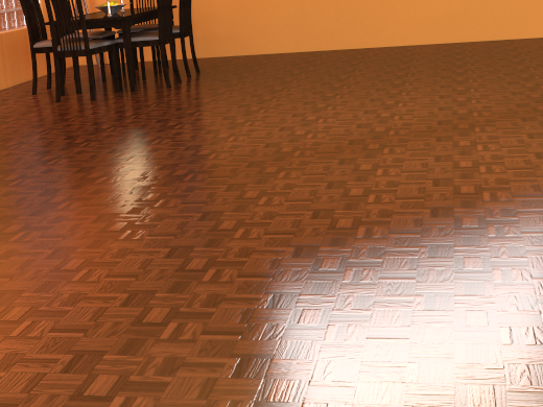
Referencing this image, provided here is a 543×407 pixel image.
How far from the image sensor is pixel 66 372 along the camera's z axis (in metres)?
2.21

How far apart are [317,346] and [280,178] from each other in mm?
1742

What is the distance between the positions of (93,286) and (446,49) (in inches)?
233

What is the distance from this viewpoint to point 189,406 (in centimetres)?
201

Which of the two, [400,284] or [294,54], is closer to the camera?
[400,284]

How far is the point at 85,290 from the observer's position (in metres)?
2.76

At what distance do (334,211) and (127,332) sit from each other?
3.89 feet

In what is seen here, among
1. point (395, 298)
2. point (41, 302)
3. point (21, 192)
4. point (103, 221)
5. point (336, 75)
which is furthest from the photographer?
point (336, 75)

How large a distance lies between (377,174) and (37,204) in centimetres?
142

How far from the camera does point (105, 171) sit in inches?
171

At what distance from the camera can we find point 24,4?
23.4ft

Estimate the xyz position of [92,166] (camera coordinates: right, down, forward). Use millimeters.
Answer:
(-873, -180, 4474)

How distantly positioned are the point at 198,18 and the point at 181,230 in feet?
19.6

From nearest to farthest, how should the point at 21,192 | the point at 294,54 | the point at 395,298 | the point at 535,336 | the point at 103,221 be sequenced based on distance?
1. the point at 535,336
2. the point at 395,298
3. the point at 103,221
4. the point at 21,192
5. the point at 294,54

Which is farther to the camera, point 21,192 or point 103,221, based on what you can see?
point 21,192

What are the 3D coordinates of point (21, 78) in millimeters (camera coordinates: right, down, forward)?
(-2243, -1118, 8171)

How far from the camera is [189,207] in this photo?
3601mm

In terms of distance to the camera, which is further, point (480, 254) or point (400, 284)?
point (480, 254)

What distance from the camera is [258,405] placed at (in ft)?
6.53

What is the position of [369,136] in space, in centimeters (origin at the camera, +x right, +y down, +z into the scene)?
(49, -34, 468)

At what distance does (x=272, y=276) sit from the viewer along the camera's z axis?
2769 millimetres

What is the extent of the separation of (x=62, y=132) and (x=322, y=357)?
3659 millimetres

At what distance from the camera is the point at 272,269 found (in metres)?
2.82
